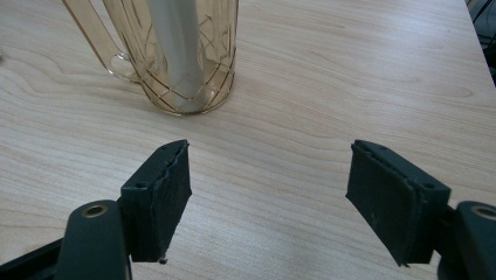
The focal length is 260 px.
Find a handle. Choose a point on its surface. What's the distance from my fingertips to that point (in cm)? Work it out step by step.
Where the fingertips would meet: pixel (267, 154), depth ≈ 11.2 cm
Handle: pixel (80, 16), depth ≈ 16.0 cm
Ahead = object depth - fingertip depth = 16.0 - 11.2 = 4.8 cm
Right of the fingertips ≈ -11.5 cm
Down from the fingertips ≈ -8.5 cm
Total distance = √(ahead² + right² + down²) = √(4.8² + (-11.5)² + (-8.5)²) = 15.1 cm
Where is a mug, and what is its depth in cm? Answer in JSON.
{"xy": [176, 33], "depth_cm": 13.9}
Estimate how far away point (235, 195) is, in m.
0.152
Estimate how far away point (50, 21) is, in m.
0.251
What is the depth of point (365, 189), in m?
0.091
